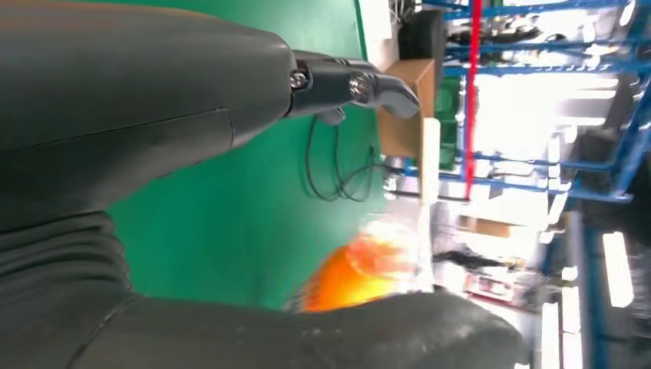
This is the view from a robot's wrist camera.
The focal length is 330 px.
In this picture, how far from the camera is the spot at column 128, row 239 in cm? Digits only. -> 30.4
